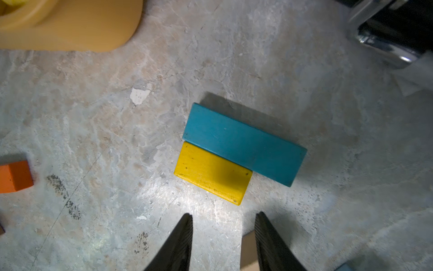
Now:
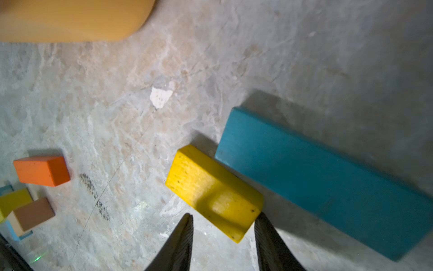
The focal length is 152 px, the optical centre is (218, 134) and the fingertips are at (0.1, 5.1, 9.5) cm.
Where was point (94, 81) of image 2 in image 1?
[74, 85]
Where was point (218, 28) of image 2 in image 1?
[184, 47]
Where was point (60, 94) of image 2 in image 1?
[31, 97]
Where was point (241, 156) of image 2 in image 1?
[200, 135]
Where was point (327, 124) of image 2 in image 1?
[254, 107]
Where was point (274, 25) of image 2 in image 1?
[219, 48]
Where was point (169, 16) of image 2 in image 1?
[147, 37]
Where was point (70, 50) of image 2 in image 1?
[49, 58]
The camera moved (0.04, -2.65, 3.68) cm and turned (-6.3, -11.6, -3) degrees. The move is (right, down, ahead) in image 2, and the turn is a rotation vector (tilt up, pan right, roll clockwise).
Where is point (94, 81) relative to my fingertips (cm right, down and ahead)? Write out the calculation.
Match in image 1: (74, 85)
Lens distortion: small
With the camera's turn undone = (74, 85) rotated by (6.3, 11.6, 3) degrees = (122, 69)
Disparity in x = 122 - 94 = 28 px
Pixels from centre = 122 - 218 = -96 px
Depth = (focal length · move right - pixels from centre · move ahead) / disparity = (152 · 0.04 - (-96) · 3.68) / 28 = (6.08 - (-353.28)) / 28 = 359.36 / 28 = 12.8 cm
Right of the camera ≈ -10.5 cm
Down from the camera ≈ -4.1 cm
From the fingertips = (right, down, depth) - fingertips = (-10.5, -4.1, 12.8) - (0.1, 5.1, 9.5) = (-10.6, -9.2, 3.3) cm
Between the fingers? no
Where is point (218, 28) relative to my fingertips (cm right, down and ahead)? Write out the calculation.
Match in image 1: (184, 47)
Lens distortion: small
With the camera's turn undone = (184, 47) rotated by (6.3, 11.6, 3) degrees = (219, 25)
Disparity in y = 25 - 28 = -3 px, too small to triangulate
Estimated depth ≈ 8.5 cm
Right of the camera ≈ 0.0 cm
Down from the camera ≈ -5.5 cm
From the fingertips = (right, down, depth) - fingertips = (0.0, -5.5, 8.5) - (0.1, 5.1, 9.5) = (-0.1, -10.6, -1.0) cm
Between the fingers? no
